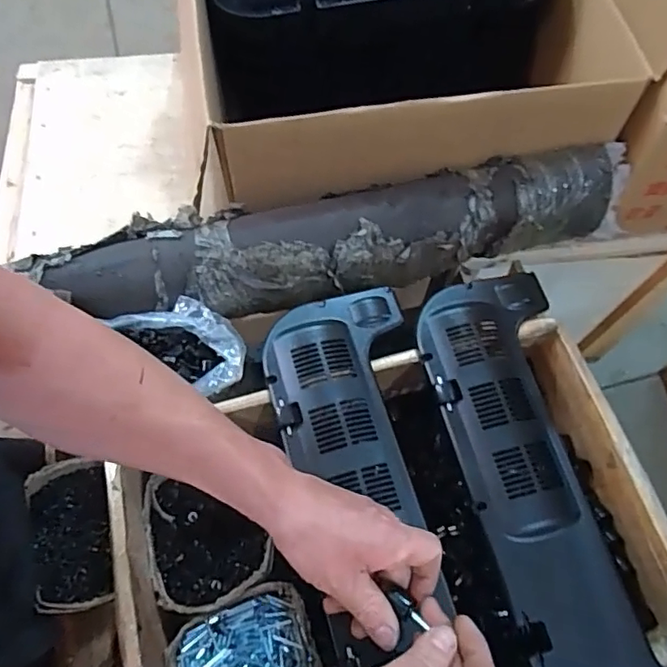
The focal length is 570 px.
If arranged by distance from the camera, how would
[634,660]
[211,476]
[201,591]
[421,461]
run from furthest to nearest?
[421,461] > [201,591] > [634,660] > [211,476]

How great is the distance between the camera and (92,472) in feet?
2.338

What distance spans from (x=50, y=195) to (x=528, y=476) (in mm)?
872

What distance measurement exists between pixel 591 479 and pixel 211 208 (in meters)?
0.556

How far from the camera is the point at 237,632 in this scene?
61.5cm

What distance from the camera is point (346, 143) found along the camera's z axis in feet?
2.242

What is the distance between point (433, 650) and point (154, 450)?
0.242 meters

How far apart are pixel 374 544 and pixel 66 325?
0.893ft

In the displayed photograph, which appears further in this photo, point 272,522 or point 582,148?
point 582,148

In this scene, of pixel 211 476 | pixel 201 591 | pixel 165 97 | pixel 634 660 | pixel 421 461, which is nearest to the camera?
pixel 211 476

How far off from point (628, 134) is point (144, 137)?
78.3cm

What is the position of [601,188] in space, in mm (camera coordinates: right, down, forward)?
(352, -190, 742)

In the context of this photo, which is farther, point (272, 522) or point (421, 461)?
point (421, 461)

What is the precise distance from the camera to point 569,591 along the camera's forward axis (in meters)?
0.516

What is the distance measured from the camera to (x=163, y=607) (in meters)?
0.594

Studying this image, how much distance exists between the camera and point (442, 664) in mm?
388

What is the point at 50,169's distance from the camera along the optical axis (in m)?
0.976

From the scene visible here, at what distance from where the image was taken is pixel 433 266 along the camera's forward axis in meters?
0.706

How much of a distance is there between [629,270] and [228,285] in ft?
2.533

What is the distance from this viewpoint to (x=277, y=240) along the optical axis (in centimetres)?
66.0

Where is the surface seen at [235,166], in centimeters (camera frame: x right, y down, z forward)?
(-11.7, -20.0, 67.8)

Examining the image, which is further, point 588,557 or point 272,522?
point 588,557

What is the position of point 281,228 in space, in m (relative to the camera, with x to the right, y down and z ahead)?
(-0.062, -0.124, 0.672)
